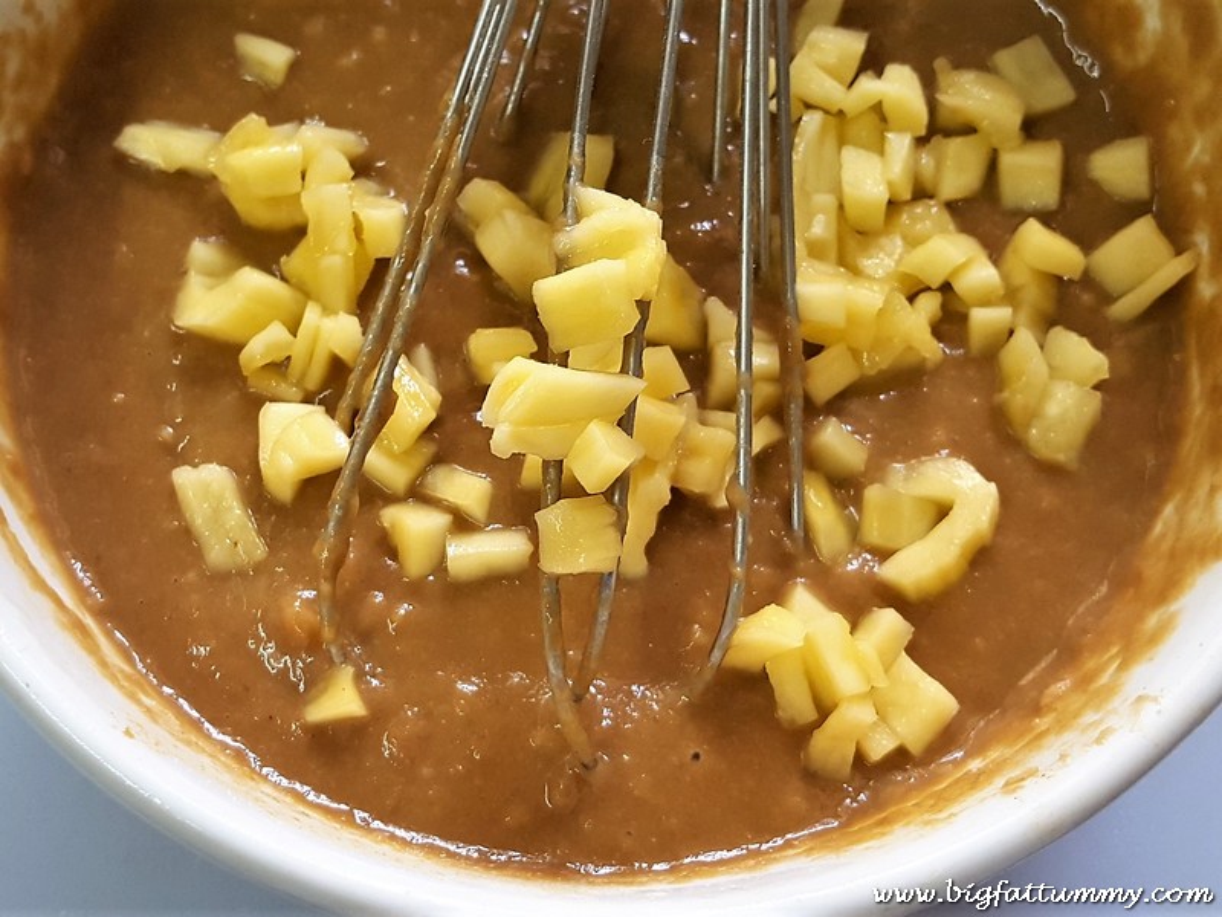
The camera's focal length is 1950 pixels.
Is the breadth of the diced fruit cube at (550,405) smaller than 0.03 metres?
yes
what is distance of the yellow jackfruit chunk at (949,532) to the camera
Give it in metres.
about 0.312 metres
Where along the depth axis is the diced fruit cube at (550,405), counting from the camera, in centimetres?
about 28.1 centimetres
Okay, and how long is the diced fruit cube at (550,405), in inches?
about 1.0 inches
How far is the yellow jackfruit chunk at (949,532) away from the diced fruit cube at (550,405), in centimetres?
about 7.3 centimetres
